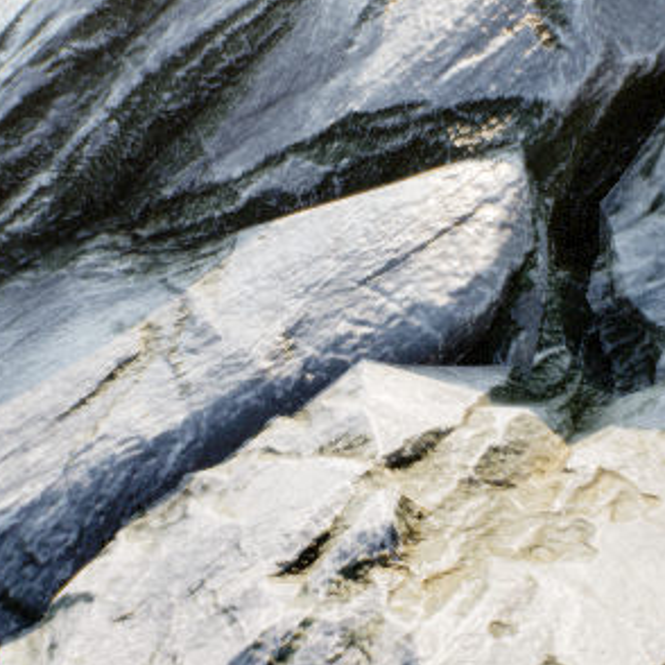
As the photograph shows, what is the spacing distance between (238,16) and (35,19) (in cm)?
391

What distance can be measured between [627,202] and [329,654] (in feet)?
19.8

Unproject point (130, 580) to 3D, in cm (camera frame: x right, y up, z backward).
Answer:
(-119, -148, -434)

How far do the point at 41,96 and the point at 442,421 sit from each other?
831 cm

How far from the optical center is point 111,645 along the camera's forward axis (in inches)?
152

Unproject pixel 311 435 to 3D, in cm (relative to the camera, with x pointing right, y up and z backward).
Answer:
(-12, -64, -449)

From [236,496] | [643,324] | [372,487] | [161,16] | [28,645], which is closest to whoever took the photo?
[372,487]

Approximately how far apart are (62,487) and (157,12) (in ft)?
23.2

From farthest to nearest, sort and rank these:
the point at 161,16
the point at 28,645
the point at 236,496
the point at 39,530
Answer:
the point at 161,16, the point at 39,530, the point at 28,645, the point at 236,496

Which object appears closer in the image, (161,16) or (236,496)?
(236,496)

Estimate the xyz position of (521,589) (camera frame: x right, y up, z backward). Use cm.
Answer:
(78, -106, -292)

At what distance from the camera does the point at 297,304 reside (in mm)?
5920

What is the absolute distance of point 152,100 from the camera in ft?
31.0

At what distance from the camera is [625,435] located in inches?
183

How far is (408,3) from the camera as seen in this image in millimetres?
8279

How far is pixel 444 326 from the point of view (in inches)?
202

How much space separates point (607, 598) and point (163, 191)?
7484mm

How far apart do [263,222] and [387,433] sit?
4.53 metres

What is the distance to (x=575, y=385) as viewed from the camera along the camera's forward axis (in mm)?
6101

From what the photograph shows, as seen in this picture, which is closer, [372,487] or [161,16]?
[372,487]

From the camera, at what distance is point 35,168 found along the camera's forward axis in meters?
9.97

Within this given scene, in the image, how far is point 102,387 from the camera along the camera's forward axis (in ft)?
21.6

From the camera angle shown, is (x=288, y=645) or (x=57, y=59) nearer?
(x=288, y=645)
